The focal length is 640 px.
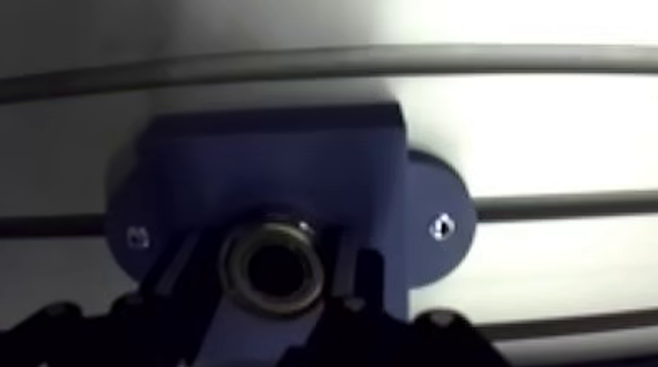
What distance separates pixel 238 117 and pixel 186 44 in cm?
2.8

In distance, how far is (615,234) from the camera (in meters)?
0.20

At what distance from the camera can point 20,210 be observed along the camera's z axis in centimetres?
20.8

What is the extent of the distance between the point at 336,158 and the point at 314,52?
3.8 cm

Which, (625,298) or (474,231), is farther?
(625,298)

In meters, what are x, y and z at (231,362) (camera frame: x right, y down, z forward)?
(-0.034, 0.061, 0.210)

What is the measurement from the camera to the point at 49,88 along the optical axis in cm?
19.8

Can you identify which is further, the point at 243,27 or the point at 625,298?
the point at 625,298

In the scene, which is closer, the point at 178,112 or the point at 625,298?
the point at 178,112

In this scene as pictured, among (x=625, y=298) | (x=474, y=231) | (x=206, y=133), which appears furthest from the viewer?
(x=625, y=298)

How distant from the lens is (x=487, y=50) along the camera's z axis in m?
0.19

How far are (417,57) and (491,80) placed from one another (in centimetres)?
2.3

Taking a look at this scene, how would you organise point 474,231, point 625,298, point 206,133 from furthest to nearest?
point 625,298, point 474,231, point 206,133

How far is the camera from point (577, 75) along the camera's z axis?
0.18 metres

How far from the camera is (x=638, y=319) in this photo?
0.22 metres

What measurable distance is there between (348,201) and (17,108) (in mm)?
115

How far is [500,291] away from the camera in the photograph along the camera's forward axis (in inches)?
8.43

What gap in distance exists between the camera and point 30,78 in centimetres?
19.7

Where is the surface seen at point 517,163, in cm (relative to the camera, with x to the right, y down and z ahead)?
(6.0, -0.6, 19.6)

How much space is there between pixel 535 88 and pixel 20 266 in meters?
0.19

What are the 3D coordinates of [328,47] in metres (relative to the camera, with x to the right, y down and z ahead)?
(-0.001, -0.040, 0.185)

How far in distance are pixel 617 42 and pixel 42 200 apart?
0.646ft

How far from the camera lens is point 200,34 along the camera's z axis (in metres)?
0.18
